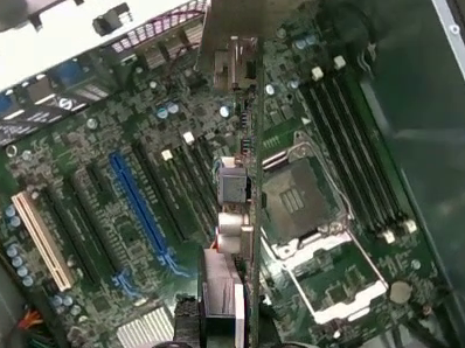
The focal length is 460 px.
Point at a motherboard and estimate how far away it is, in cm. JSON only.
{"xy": [104, 202], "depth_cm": 37.8}
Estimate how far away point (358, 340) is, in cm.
40.0
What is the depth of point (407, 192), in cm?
38.7
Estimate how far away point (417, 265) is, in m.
0.397
